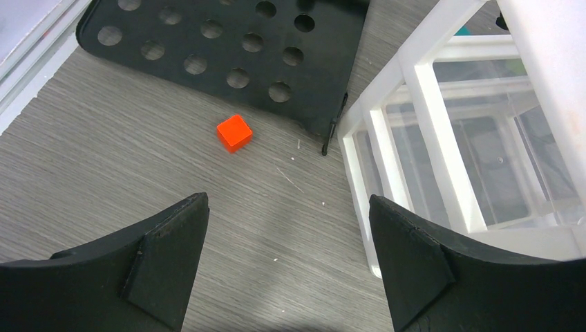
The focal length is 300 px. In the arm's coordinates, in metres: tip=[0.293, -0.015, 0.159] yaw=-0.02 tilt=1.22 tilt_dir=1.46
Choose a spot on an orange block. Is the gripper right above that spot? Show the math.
Orange block: at (235, 133)
Going straight down, the gripper lands at: (255, 235)
Error right in the picture ~ -0.026 m
Error up in the picture ~ 0.090 m
Picture right, in the arm's axes = (cos(yaw), sin(yaw)) = (cos(-0.02), sin(-0.02)) = (1.000, -0.020)
Picture up, in the arm's axes = (-sin(yaw), cos(yaw)) = (0.020, 1.000)
Move = error right * picture right + error up * picture up = -0.026 * (1.000, -0.020) + 0.090 * (0.020, 1.000) = (-0.024, 0.091) m
New position = tip + move = (0.293, -0.015) + (-0.024, 0.091) = (0.269, 0.076) m
Distance to move = sqrt((-0.024)**2 + 0.091**2) = 0.094 m
Lined up (within 0.02 m)? 0.094 >= 0.02, so no
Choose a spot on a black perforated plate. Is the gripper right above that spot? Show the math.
Black perforated plate: at (263, 53)
Going straight down, the gripper lands at: (255, 235)
Error right in the picture ~ -0.002 m
Error up in the picture ~ 0.192 m
Picture right, in the arm's axes = (cos(yaw), sin(yaw)) = (cos(-0.02), sin(-0.02)) = (1.000, -0.020)
Picture up, in the arm's axes = (-sin(yaw), cos(yaw)) = (0.020, 1.000)
Move = error right * picture right + error up * picture up = -0.002 * (1.000, -0.020) + 0.192 * (0.020, 1.000) = (0.002, 0.192) m
New position = tip + move = (0.293, -0.015) + (0.002, 0.192) = (0.295, 0.177) m
Distance to move = sqrt(0.002**2 + 0.192**2) = 0.192 m
Lined up (within 0.02 m)? 0.192 >= 0.02, so no
